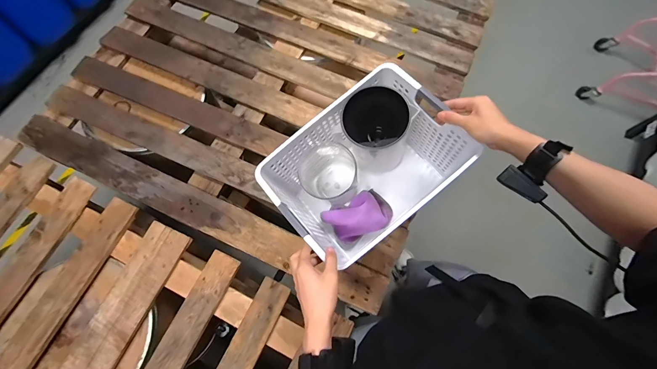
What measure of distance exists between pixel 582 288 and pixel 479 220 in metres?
0.380

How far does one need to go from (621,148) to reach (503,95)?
2.314 ft

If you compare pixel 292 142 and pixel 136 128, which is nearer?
pixel 292 142

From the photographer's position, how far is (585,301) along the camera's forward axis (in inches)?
41.95

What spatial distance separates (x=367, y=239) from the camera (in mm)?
754

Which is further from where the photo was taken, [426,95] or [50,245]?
[50,245]

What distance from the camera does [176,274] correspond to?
79.1cm

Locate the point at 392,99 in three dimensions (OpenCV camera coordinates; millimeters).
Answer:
(129, -170, 630)

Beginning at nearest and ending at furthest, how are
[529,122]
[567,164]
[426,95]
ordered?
1. [567,164]
2. [426,95]
3. [529,122]

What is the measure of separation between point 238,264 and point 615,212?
0.748 meters

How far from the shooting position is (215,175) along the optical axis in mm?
859

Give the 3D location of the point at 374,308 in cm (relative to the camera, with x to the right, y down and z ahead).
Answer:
(10.9, 29.7, 75.3)

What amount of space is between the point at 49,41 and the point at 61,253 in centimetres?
141.5

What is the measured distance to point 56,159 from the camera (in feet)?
2.860

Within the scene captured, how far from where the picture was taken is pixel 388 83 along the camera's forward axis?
24.85 inches

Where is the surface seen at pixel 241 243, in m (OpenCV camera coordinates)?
(-0.220, 0.150, 0.797)

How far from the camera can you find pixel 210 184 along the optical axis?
2.842 feet

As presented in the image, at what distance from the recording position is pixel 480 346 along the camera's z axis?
1.219ft

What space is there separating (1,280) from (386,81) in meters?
1.050

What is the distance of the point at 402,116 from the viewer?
2.153ft

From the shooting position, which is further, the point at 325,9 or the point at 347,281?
the point at 325,9

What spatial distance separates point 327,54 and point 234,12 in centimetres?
34.5

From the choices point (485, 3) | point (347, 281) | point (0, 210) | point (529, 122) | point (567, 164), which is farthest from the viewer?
point (529, 122)
